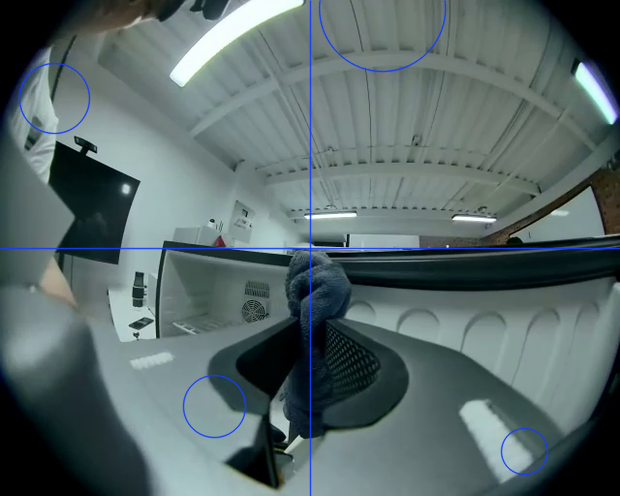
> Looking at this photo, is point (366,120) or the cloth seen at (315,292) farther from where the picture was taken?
Point (366,120).
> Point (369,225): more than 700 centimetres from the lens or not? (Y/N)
N.
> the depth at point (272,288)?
44.9 centimetres.
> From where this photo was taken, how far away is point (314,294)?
10.4 centimetres.
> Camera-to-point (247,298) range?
44.5 centimetres.
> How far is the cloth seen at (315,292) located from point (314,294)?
0.2 centimetres.
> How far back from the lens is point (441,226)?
288.9 centimetres.
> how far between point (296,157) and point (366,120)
117.5 centimetres.
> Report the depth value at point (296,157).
211.5 centimetres.
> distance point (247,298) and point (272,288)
9.7 centimetres.
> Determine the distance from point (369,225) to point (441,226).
182.1 centimetres.
